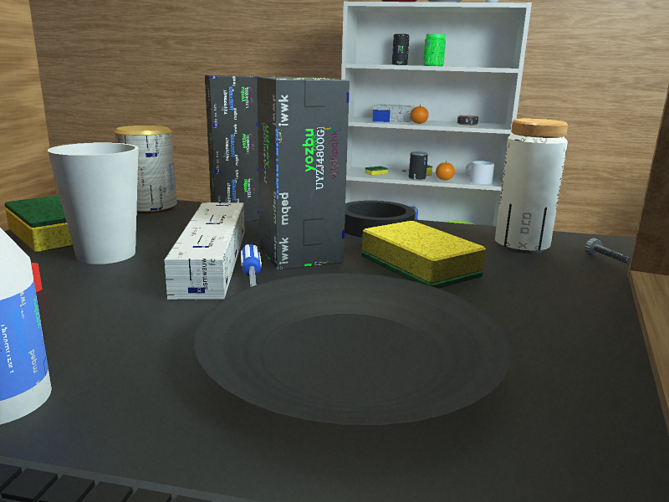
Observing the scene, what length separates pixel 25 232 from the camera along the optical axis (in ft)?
1.949

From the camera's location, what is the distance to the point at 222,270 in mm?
473

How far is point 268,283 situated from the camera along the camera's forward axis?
1.522ft

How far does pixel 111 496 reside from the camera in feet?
0.790

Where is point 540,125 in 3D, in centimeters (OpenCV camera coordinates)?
(21.7, -13.3, 57.5)

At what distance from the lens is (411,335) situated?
1.378ft

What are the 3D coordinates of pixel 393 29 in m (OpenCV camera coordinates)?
(0.252, -0.945, 2.334)

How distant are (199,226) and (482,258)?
0.942 ft

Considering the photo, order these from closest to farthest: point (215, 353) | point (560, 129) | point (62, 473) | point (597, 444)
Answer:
point (62, 473)
point (597, 444)
point (215, 353)
point (560, 129)

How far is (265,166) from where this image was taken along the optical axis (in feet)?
1.827

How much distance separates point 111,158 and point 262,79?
0.536 ft

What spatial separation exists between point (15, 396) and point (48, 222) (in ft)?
1.036

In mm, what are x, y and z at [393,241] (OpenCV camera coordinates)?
(60, -10, 552)

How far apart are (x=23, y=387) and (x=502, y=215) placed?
50.0cm

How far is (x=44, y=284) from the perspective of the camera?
50.3 centimetres

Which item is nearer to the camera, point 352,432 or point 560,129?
point 352,432

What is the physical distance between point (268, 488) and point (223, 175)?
481mm

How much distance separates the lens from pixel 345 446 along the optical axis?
0.302 metres

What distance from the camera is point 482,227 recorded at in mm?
723

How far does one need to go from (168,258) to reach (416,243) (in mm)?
237

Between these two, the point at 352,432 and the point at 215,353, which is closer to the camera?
the point at 352,432

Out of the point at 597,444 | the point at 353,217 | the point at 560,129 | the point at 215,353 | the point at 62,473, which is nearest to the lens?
the point at 62,473
